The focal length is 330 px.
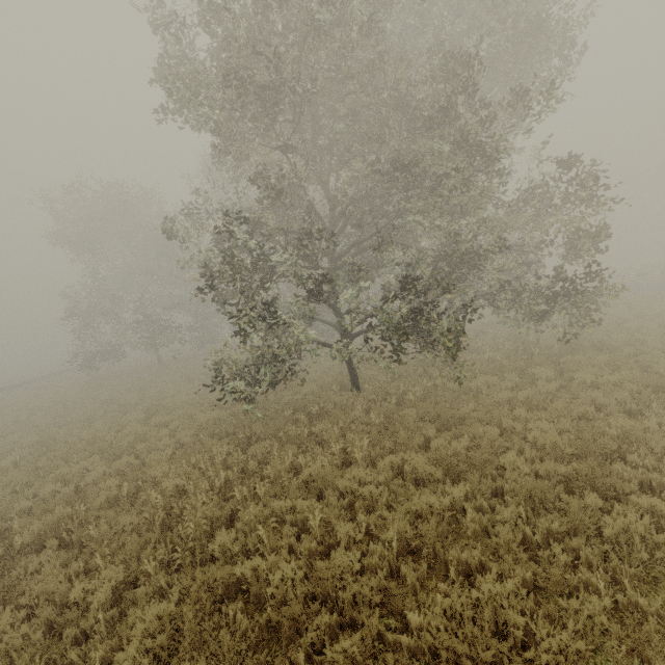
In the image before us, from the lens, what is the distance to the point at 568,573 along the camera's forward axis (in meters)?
4.34

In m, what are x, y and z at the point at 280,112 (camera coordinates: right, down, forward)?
(-1.45, -6.08, 9.20)

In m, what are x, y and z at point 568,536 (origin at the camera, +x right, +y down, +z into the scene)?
(3.61, 3.12, 5.07)

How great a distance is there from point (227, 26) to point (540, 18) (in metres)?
10.8

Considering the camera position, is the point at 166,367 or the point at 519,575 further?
the point at 166,367

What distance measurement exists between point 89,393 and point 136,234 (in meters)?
14.9

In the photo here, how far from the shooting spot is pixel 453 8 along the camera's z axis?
38.7 ft

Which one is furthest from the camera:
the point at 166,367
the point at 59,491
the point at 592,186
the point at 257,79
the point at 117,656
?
the point at 166,367

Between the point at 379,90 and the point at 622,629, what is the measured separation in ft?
40.9

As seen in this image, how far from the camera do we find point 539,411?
8664mm

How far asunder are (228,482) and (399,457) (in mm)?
4130

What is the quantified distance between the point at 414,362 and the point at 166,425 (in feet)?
37.6

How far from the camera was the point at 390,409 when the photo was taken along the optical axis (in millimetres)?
10789

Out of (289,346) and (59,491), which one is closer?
(289,346)

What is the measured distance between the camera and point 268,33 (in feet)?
30.5

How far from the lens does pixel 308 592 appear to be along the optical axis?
15.6ft

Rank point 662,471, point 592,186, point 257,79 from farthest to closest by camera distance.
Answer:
point 592,186 > point 257,79 > point 662,471

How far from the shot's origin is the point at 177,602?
15.5 ft

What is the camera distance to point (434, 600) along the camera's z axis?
421 cm

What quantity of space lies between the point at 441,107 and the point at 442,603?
35.2 ft

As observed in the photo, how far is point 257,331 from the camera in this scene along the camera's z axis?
32.1ft

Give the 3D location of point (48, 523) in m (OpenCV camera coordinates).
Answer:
(-6.13, 4.11, 7.17)
